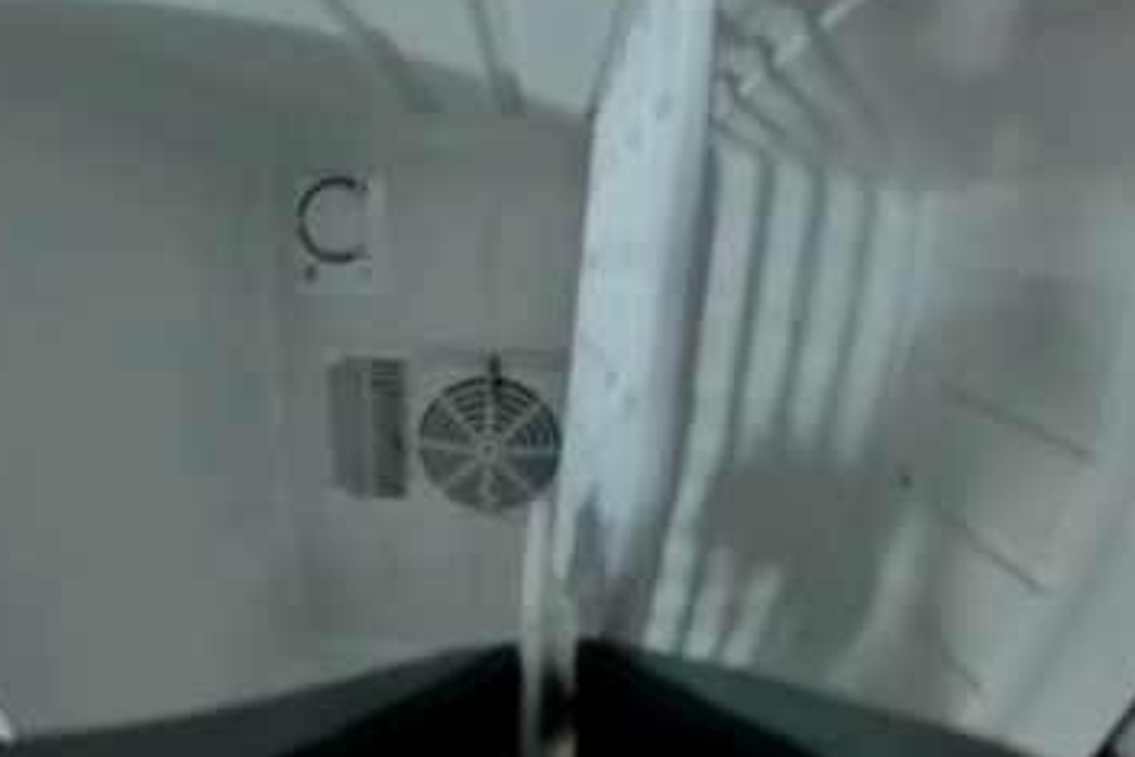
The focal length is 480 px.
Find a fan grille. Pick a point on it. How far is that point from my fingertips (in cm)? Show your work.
Where the fingertips would meet: at (505, 641), depth ≈ 10.7 cm
Fan grille: at (486, 431), depth ≈ 26.9 cm
Ahead = object depth - fingertip depth = 26.9 - 10.7 = 16.2 cm
Right of the fingertips ≈ -2.1 cm
Down from the fingertips ≈ -4.3 cm
Total distance = √(ahead² + right² + down²) = √(16.2² + (-2.1)² + (-4.3)²) = 16.9 cm
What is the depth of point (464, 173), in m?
0.237
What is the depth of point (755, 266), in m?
0.254
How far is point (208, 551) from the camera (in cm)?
21.5
